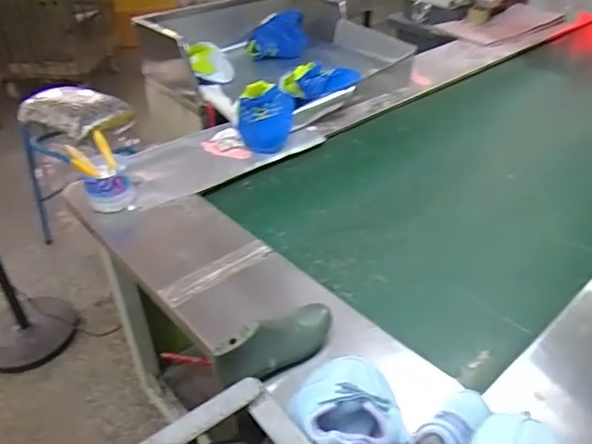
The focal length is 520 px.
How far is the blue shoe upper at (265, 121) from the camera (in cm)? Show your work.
Edges: (264, 80), (264, 153)
Real size ≈ 20.3 cm
Size in pixels = 153 − 80 = 73 px
Distance = focal length × real size / size in pixels = 520 × 20.3 / 73 = 144.6 cm
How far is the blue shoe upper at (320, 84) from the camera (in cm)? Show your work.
Edges: (287, 93), (352, 69)
Real size ≈ 20.8 cm
Size in pixels = √((352 − 287)² + (93 − 69)²) = 69 px
Distance = focal length × real size / size in pixels = 520 × 20.8 / 69 = 156.8 cm
